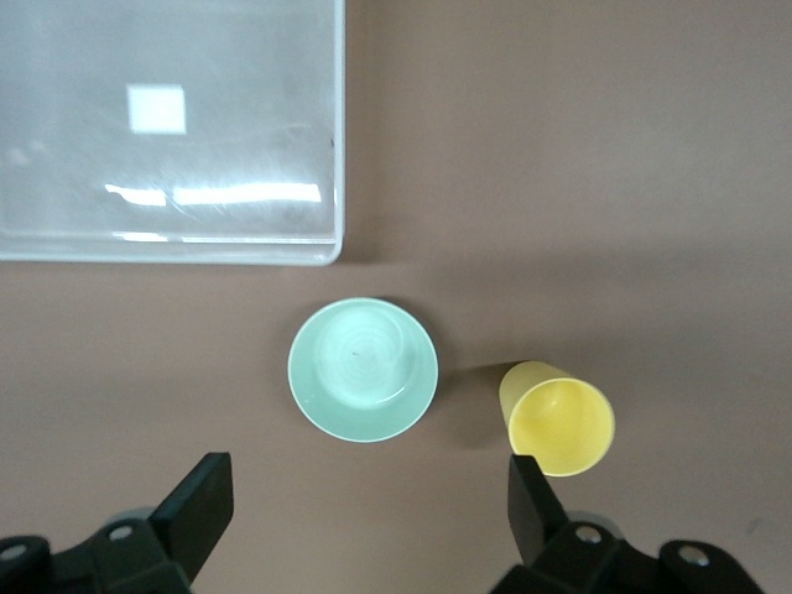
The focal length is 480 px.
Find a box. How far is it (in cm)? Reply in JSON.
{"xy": [274, 74], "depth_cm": 38.8}
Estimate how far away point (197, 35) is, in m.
0.383
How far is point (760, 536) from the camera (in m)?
0.454
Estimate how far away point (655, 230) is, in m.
0.410
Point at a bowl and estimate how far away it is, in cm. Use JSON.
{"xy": [363, 369], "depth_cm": 42.6}
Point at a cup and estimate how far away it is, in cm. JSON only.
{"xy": [559, 421], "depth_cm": 41.2}
